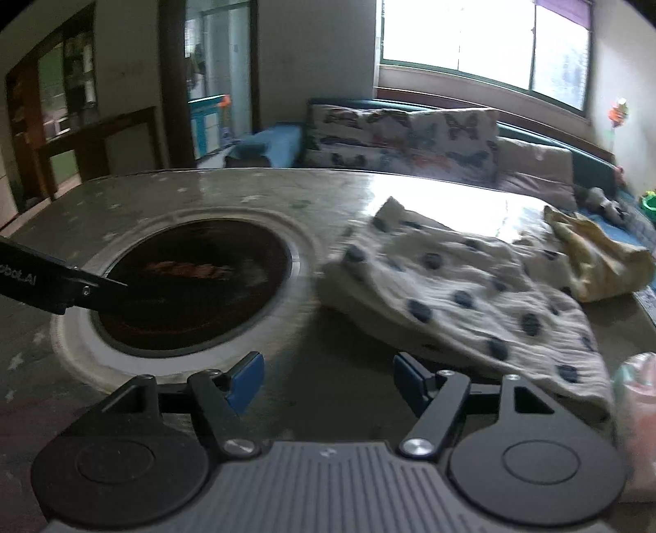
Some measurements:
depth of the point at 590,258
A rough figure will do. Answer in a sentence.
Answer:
The depth of the point at 590,258 is 0.3 m.
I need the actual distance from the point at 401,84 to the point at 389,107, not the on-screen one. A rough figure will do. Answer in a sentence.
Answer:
distance from the point at 401,84 to the point at 389,107 is roughly 0.8 m
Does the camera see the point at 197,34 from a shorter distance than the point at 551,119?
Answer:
No.
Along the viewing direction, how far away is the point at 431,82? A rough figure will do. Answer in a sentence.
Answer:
The range from the camera to the point at 431,82 is 2.1 m.
